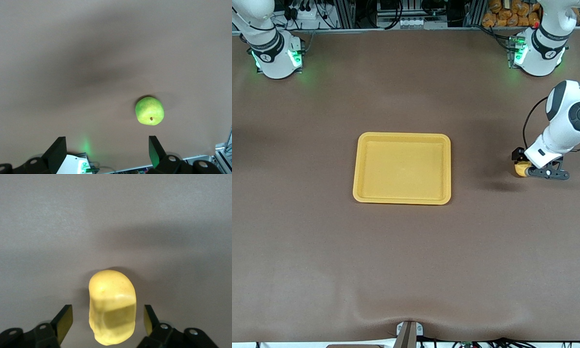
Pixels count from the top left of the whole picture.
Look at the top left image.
What is the remaining forward travel for the fingers to reach the green apple @ column 149, row 110? (Unit: cm) Answer: 20.7
which way to nudge the arm for the green apple @ column 149, row 110, left or right Answer: right
